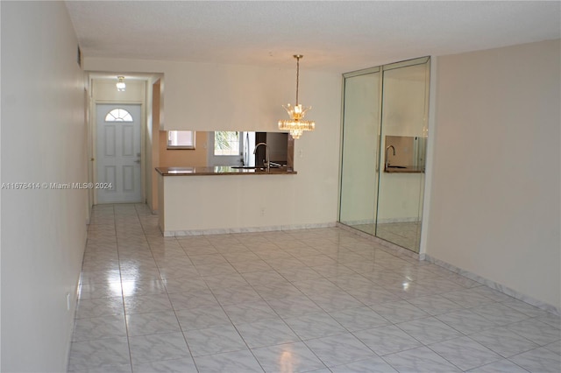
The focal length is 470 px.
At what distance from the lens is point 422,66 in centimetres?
570

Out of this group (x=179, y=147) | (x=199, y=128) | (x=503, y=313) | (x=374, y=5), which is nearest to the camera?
(x=374, y=5)

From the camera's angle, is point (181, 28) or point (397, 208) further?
point (397, 208)

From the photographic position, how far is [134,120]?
9.34 m

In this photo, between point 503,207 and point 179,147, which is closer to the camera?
point 503,207

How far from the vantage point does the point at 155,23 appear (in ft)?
13.7

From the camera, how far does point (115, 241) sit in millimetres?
6395

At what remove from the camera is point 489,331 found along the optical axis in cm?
379

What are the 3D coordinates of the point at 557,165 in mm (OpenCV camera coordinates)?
(2449, -182, 4188)

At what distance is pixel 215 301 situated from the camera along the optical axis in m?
4.23

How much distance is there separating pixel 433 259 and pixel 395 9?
129 inches

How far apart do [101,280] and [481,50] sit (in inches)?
179

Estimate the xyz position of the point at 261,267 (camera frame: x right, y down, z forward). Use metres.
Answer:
(-0.21, 0.92, 5.34)

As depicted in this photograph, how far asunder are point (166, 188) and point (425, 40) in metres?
3.93

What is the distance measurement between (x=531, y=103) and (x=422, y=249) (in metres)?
2.16

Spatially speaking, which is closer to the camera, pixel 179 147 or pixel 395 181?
pixel 395 181

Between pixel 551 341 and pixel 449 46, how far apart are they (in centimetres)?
293

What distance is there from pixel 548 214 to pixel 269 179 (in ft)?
13.0

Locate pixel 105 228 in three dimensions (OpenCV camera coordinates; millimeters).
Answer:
(-2631, 640, 7113)

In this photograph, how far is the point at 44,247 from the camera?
7.21 feet

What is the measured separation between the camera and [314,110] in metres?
7.34

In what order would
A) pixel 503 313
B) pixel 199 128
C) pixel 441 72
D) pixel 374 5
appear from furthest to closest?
pixel 199 128 → pixel 441 72 → pixel 503 313 → pixel 374 5

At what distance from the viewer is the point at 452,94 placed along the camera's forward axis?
17.4ft
